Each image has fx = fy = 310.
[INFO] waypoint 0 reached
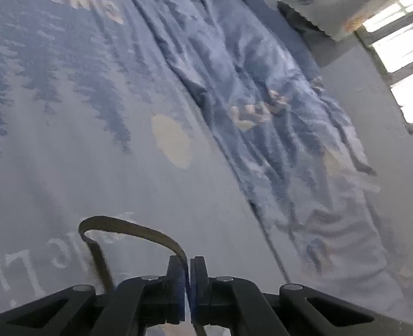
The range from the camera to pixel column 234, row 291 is 3.7 inches.
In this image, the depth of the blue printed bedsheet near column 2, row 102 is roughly 8.0 inches.
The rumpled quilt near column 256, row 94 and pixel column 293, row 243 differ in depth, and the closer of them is pixel column 293, row 243.
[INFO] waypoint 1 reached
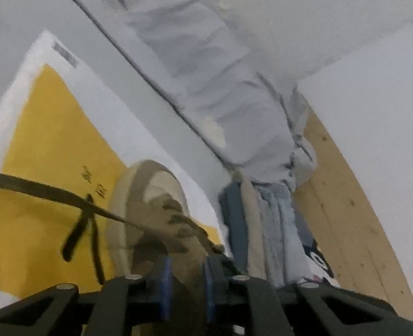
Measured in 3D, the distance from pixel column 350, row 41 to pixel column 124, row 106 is 66.0 inches.
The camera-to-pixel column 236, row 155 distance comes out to 38.7 inches.
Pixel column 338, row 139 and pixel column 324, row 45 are 22.4 inches apart.
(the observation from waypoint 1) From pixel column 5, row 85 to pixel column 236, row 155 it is 32.1 inches.
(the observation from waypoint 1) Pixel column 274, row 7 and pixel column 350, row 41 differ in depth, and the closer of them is pixel column 274, row 7.
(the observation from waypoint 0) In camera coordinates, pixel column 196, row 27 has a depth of 29.5 inches.
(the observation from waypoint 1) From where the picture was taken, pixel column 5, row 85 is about 8.3 inches away.
